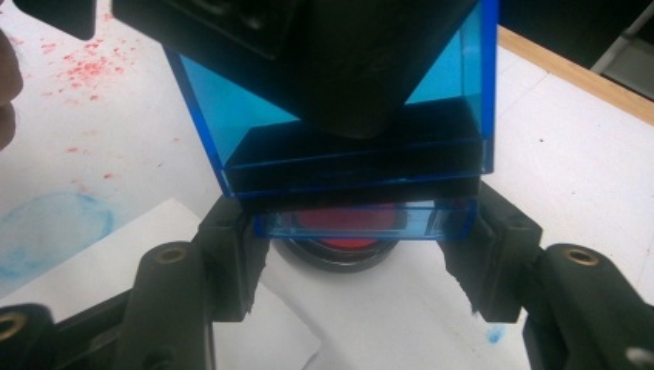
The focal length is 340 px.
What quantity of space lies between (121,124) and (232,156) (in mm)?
171

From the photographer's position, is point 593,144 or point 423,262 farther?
point 593,144

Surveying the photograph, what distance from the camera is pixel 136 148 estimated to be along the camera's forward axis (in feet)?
0.626

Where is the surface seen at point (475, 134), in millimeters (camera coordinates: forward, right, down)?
(61, 27, -9)

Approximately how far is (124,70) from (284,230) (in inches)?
8.61

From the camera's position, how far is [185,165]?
189mm

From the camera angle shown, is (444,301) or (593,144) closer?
(444,301)

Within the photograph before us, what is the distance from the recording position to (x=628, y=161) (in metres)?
0.250

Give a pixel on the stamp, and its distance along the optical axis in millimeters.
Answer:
(347, 154), 67 millimeters

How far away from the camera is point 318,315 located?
0.486ft

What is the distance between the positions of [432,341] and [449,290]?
0.028 metres

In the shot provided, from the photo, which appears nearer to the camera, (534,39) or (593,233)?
(593,233)

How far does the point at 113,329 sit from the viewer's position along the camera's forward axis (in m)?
0.062

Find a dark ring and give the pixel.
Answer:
(341,261)

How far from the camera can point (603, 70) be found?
126.4 cm

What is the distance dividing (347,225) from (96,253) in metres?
0.133

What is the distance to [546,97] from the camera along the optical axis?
0.289m

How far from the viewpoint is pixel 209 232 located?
0.233 feet

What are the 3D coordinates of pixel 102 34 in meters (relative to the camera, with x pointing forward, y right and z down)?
(0.253, -0.170, -0.114)
